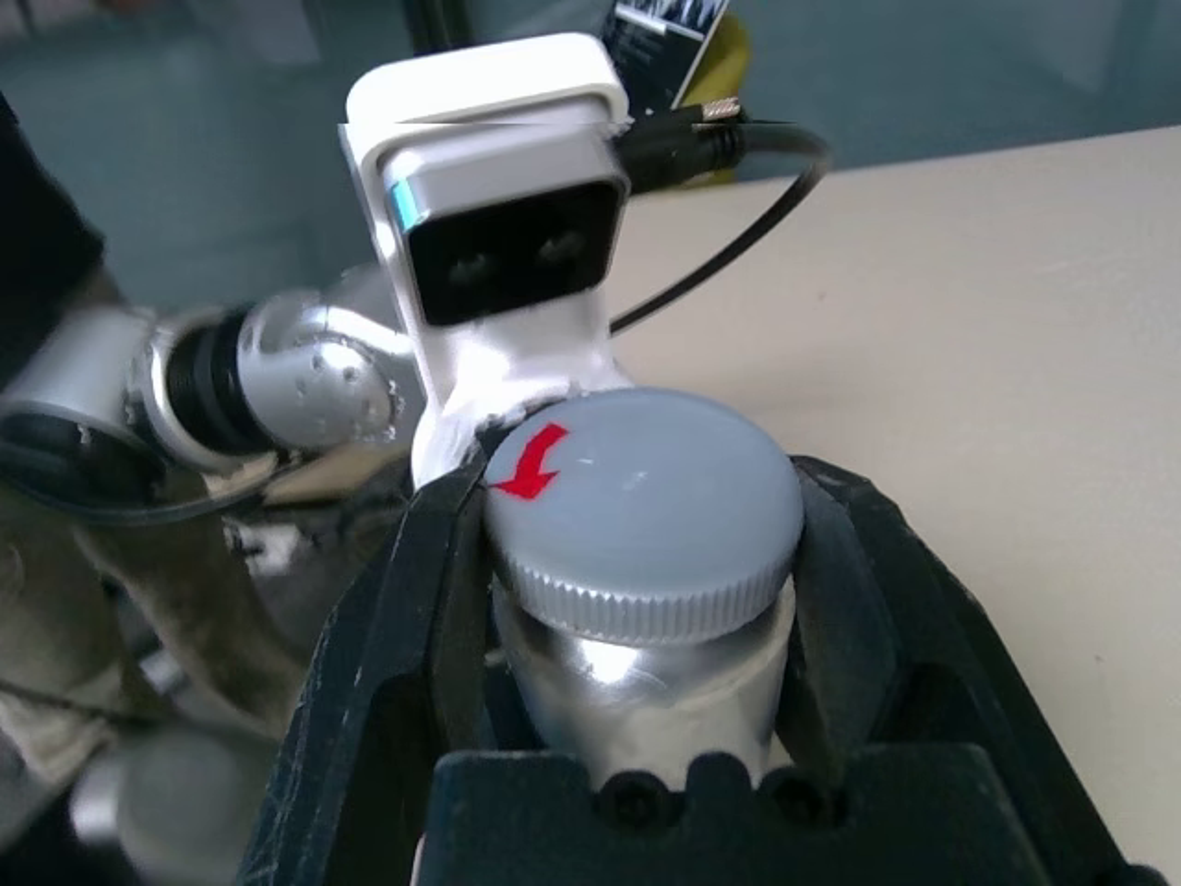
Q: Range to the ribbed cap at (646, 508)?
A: 0.113 m
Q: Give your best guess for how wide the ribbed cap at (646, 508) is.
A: 0.048 m
